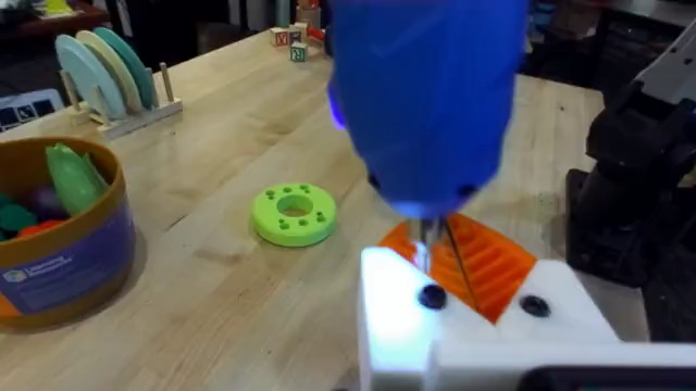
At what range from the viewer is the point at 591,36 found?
5.711 ft

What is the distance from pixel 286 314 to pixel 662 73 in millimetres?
394

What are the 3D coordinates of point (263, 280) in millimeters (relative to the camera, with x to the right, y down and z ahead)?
(-74, 74, 361)

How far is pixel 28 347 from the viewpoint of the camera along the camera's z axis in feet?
0.962

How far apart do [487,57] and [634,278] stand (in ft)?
1.354

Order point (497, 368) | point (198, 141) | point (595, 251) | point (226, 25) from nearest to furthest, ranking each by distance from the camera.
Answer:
point (497, 368) < point (595, 251) < point (198, 141) < point (226, 25)

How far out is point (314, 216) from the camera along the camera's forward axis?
1.332ft

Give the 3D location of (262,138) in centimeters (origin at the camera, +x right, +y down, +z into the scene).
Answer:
(-11.7, -8.7, 56.2)

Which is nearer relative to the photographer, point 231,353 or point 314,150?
point 231,353

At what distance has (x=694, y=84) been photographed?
13.36 inches

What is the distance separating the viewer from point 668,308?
123.0cm

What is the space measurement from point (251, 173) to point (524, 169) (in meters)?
0.374

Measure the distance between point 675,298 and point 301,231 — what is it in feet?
4.765

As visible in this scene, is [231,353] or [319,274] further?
[319,274]

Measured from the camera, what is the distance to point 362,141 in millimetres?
100

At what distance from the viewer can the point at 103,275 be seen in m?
0.305

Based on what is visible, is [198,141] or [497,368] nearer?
[497,368]

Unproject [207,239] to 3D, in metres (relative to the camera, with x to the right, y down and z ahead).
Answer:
(-0.138, 0.040, 0.396)

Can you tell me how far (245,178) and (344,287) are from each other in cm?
20.1

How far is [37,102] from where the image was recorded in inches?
51.76

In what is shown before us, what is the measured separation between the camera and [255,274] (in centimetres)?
36.6

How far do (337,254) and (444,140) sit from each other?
0.314 m

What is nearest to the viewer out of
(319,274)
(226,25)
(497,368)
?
(497,368)
